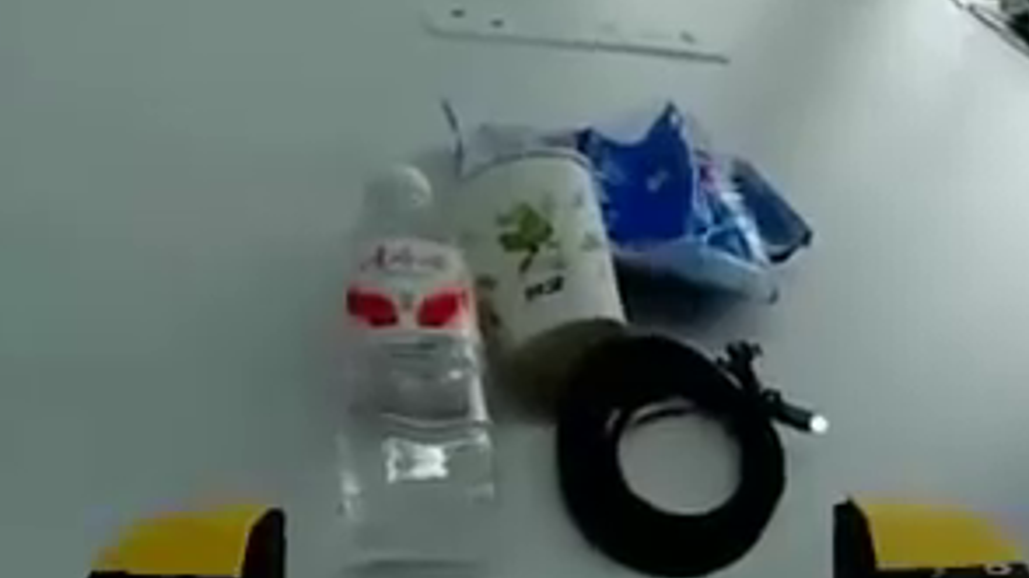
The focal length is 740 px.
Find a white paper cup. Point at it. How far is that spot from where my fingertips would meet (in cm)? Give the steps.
Where the fingertips would meet: pixel (545, 474), depth ≈ 12.4 cm
White paper cup: pixel (526, 211), depth ≈ 30.7 cm
Ahead = object depth − fingertip depth = 30.7 − 12.4 = 18.3 cm
Right of the fingertips ≈ -1.1 cm
Down from the fingertips ≈ -4.1 cm
Straight-line distance = √(ahead² + right² + down²) = √(18.3² + (-1.1)² + (-4.1)²) = 18.8 cm
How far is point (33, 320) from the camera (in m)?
0.25
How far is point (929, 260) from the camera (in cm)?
49.5
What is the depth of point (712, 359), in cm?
32.9
